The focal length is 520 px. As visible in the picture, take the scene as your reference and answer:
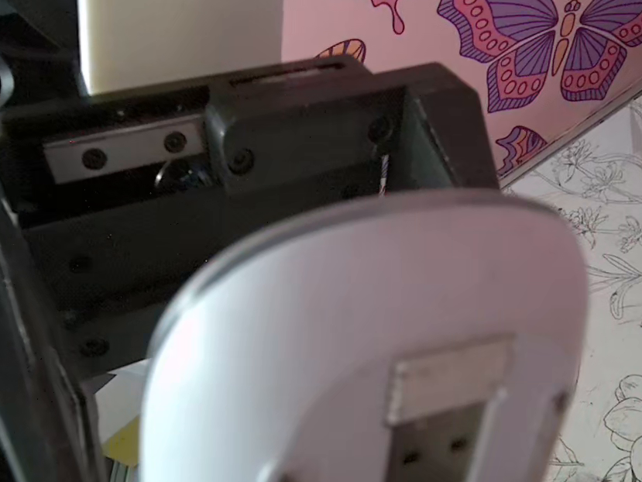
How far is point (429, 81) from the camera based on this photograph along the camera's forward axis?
141 millimetres

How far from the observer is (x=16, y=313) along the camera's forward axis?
0.308 feet

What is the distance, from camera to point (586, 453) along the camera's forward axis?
1.304 feet

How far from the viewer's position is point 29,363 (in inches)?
3.55

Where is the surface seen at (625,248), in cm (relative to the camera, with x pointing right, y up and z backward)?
(28.6, -0.8, -47.9)

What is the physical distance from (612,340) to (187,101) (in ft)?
1.408

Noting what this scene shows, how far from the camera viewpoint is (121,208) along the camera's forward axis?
0.138m

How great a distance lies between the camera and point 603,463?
385 millimetres

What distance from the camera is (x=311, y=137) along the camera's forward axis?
136 mm

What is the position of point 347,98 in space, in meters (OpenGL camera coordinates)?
(0.007, 0.032, -0.134)

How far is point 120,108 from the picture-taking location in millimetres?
133

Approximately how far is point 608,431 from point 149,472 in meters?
0.442

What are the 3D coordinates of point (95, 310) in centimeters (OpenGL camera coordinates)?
(-6.1, -1.8, -14.3)

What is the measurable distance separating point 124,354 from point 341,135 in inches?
3.28

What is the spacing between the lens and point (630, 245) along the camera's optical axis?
477mm

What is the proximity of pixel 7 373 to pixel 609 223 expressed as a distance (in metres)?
0.538
